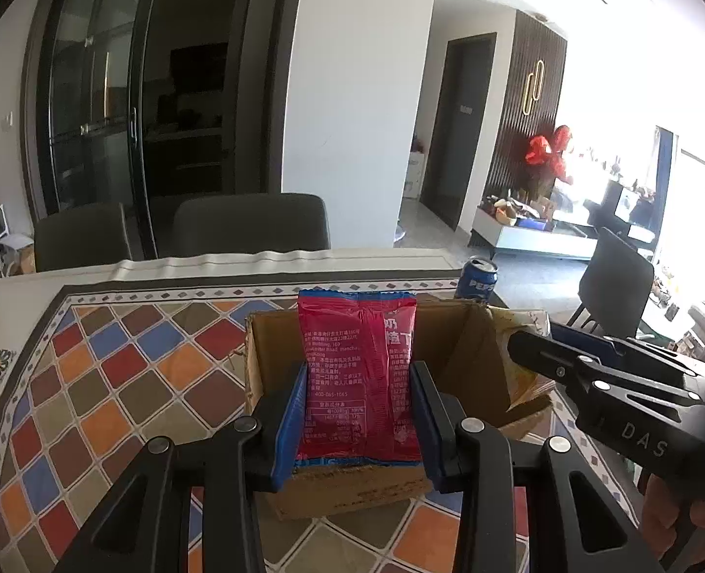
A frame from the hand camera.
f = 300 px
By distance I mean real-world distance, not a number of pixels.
spatial distance point 235,71 to point 427,59 - 2.88 m
spatial distance point 517,141 to point 497,252 - 1.01 m
spatial distance point 327,145 to point 208,525 - 1.35 m
nearer item, point 271,337 vs point 208,525 - point 208,525
camera range to point 427,59 - 2.84 m
more distant of point 517,141 / point 327,145 - point 517,141
